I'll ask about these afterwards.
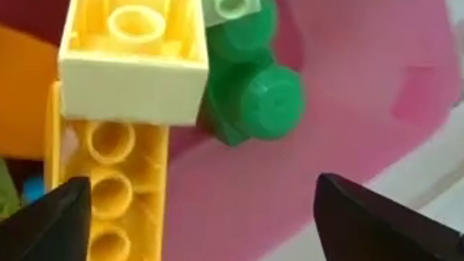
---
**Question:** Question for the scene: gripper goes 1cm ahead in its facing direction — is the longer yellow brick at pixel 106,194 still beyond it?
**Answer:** Yes

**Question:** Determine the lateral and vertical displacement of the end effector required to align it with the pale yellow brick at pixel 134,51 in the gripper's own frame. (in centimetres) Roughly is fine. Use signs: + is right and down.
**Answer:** (-2, -3)

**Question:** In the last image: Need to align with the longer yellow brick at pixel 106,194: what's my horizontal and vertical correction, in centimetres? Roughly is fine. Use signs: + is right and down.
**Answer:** (-3, 1)

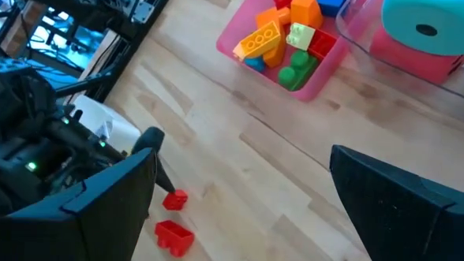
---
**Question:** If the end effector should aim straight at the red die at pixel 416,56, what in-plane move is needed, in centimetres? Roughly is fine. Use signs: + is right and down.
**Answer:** (19, -2)

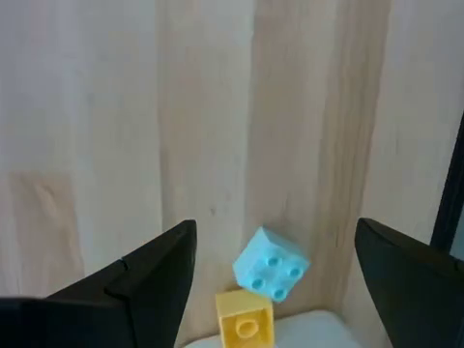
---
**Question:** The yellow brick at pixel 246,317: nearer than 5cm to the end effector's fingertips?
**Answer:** No

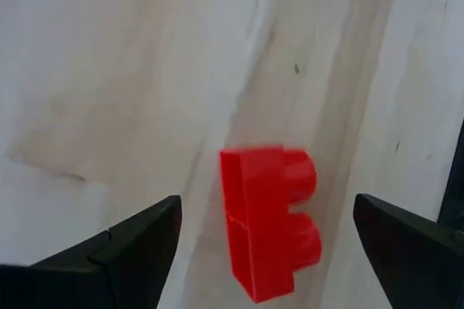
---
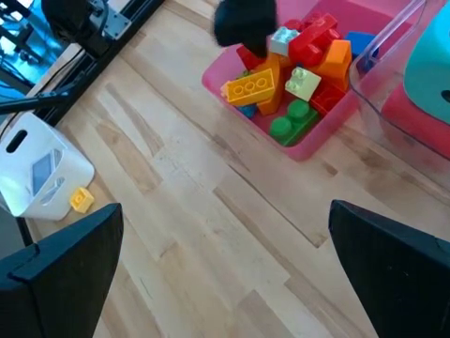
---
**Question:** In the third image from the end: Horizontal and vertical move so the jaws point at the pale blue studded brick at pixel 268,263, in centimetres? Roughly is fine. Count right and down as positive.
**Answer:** (0, 5)

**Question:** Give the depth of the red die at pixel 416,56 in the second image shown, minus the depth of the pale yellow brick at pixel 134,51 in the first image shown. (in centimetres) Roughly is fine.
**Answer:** 16

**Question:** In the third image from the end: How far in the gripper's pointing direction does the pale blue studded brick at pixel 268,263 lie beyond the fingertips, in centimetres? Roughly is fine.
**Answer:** 5

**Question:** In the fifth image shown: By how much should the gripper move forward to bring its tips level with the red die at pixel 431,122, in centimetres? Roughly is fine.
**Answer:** 17

